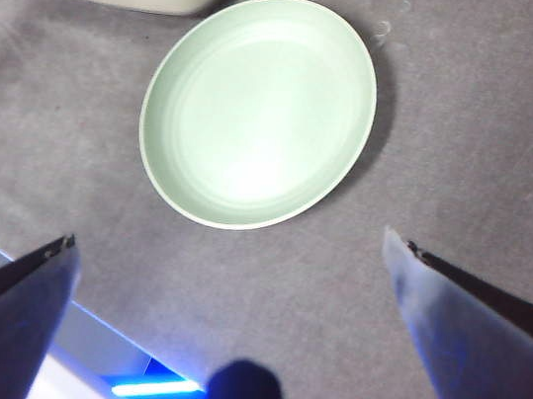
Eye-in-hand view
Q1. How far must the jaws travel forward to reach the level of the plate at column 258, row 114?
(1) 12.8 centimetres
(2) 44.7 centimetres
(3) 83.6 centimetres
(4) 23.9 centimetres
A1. 4

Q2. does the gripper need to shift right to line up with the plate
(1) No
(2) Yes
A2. 2

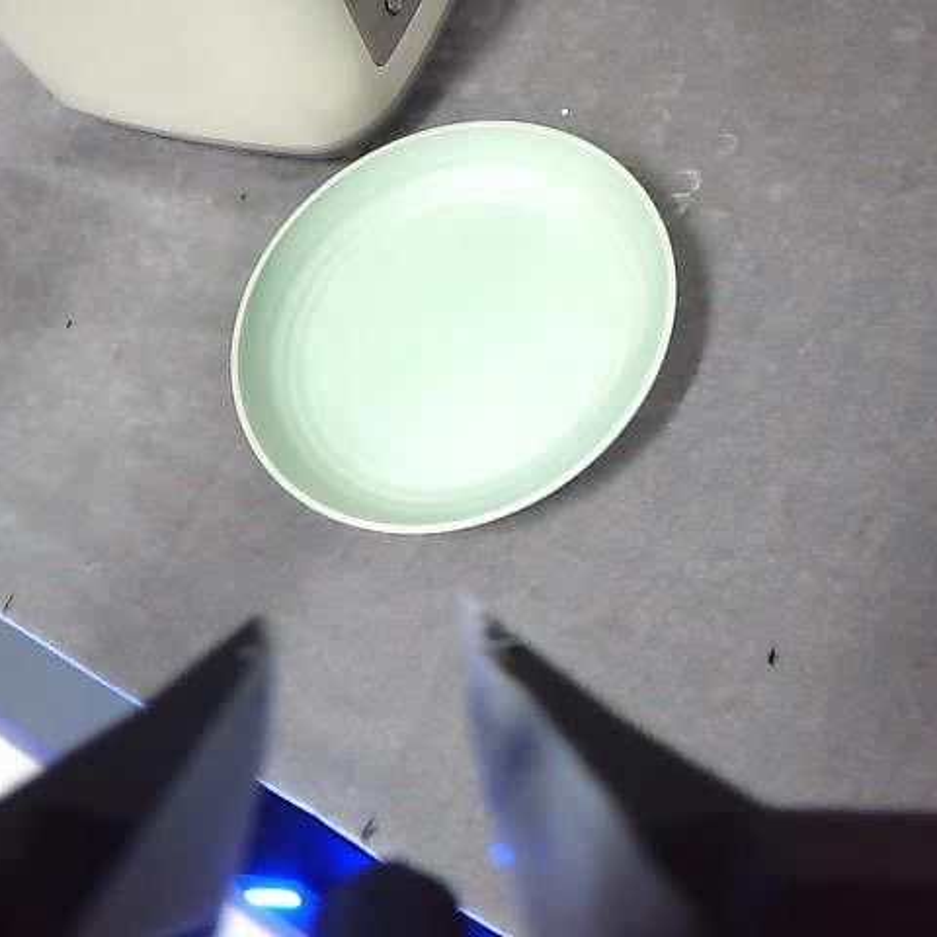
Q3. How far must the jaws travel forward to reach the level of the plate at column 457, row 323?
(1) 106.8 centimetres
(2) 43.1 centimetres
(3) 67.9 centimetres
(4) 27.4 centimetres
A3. 4

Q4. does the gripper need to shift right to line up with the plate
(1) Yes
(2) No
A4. 1

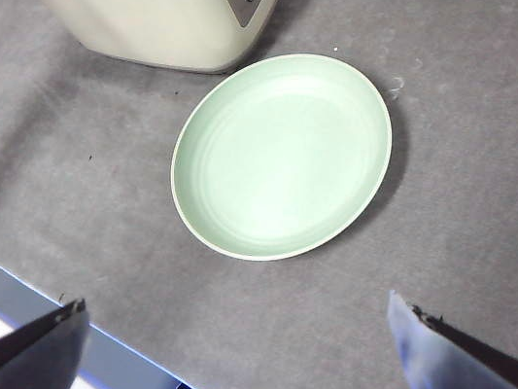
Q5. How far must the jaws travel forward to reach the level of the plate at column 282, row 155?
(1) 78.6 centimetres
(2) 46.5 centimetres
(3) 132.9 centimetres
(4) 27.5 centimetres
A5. 4

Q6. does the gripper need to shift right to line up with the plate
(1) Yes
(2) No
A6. 1

